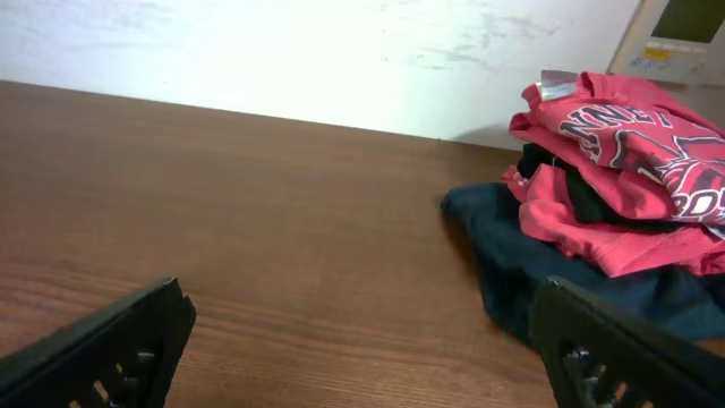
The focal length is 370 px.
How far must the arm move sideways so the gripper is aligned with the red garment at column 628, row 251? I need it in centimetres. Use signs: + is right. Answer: 20.4
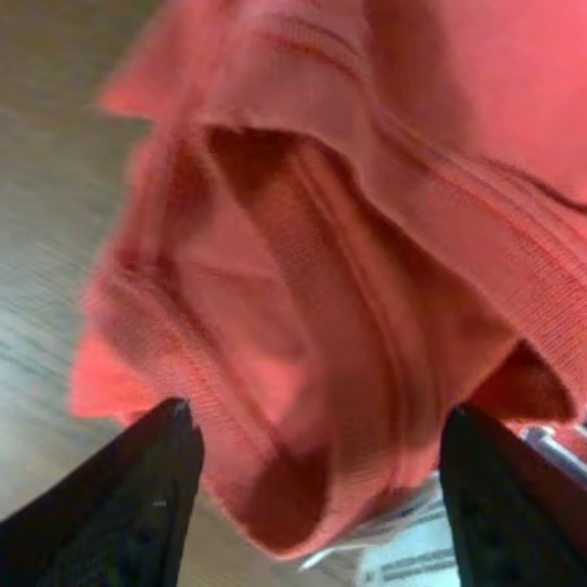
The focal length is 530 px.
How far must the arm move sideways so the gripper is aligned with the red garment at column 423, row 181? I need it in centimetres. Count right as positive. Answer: 1.9
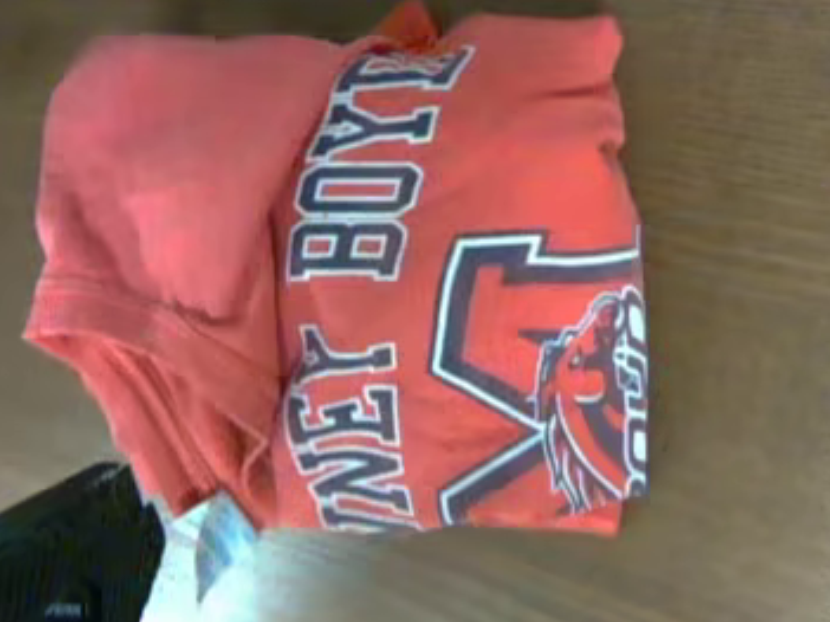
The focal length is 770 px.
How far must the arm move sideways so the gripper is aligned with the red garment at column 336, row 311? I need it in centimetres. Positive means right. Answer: -5.9
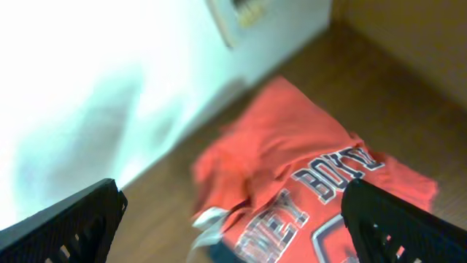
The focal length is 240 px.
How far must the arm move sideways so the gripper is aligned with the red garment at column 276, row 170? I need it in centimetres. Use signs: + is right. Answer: 4.9
